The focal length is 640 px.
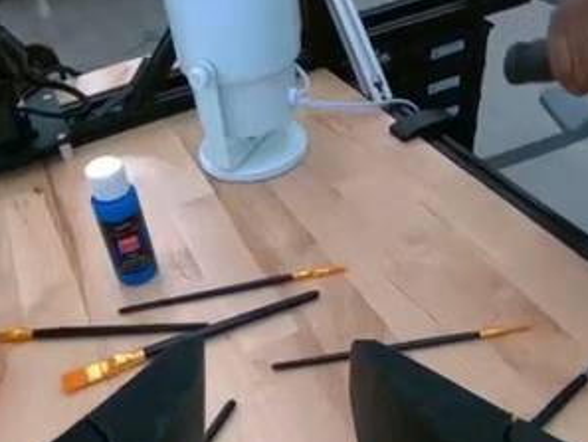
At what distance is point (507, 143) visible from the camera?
2.098 m

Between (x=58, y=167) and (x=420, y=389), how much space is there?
61.9 centimetres

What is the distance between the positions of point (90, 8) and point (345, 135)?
364.2cm

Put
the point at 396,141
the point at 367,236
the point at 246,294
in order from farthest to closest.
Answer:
the point at 396,141 → the point at 367,236 → the point at 246,294

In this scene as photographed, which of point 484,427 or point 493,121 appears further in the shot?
point 493,121

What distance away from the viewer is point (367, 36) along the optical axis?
69.0 cm

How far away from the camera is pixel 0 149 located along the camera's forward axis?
0.641m

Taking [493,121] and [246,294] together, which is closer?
[246,294]

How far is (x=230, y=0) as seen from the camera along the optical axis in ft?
1.596

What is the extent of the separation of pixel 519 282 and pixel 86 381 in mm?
301

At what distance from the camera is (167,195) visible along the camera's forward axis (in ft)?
1.909

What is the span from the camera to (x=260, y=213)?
21.48 inches

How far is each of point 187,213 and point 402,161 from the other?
0.197 m

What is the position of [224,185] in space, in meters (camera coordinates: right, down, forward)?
(-0.064, -0.032, 0.585)

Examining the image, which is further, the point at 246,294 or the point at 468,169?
the point at 468,169

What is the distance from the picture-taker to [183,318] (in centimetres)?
45.4

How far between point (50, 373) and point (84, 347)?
0.096 feet

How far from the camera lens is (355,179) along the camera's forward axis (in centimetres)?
57.3

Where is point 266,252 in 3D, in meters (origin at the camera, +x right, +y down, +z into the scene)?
(-0.023, 0.025, 0.504)

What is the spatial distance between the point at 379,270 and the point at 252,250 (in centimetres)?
10.0

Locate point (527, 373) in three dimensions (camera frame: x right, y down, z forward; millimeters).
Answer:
(138, 91, 393)

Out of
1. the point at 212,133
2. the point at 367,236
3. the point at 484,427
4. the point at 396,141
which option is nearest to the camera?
the point at 484,427

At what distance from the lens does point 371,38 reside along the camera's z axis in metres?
0.763
